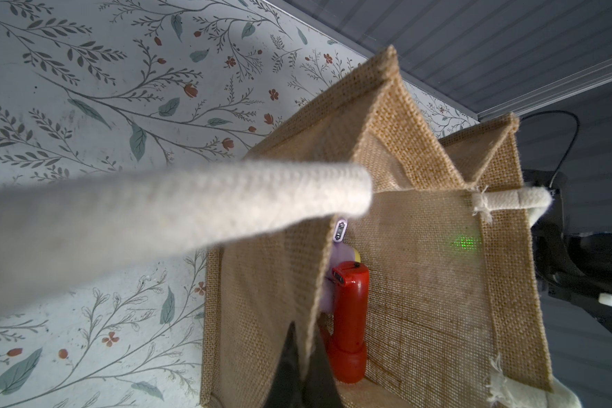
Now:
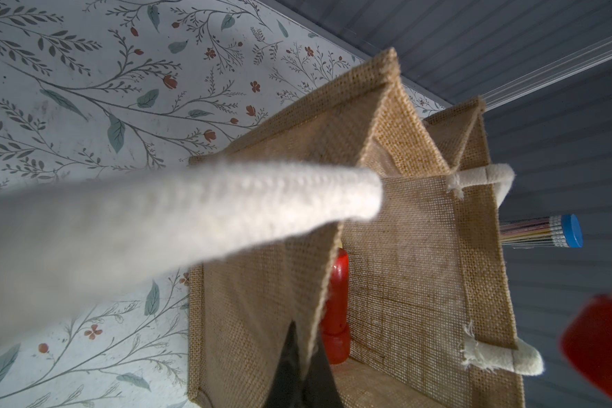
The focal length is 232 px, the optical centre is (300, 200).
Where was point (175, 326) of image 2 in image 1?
[189, 336]
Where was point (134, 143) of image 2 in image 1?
[155, 151]
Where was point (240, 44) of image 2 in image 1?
[260, 52]
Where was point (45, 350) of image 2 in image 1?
[65, 355]
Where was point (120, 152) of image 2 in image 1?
[141, 160]
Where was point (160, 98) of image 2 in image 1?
[181, 106]
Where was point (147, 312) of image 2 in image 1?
[162, 321]
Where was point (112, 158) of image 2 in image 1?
[133, 167]
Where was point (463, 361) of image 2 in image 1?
[489, 397]
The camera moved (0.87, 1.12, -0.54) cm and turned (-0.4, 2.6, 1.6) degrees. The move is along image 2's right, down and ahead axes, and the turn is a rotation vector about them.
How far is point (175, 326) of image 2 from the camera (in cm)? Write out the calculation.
In image 1: (189, 336)
Lens distortion: small, but non-square pixels can throw off triangulation
Depth ≈ 26.0 cm
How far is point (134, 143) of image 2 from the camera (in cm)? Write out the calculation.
In image 1: (155, 151)
Lens distortion: small
Corrected for the turn = (155, 151) rotated by (0.4, -2.6, -1.6) degrees = (138, 152)
Disparity in y = 152 − 143 = 9 px, too small to triangulate
Depth ≈ 26.6 cm
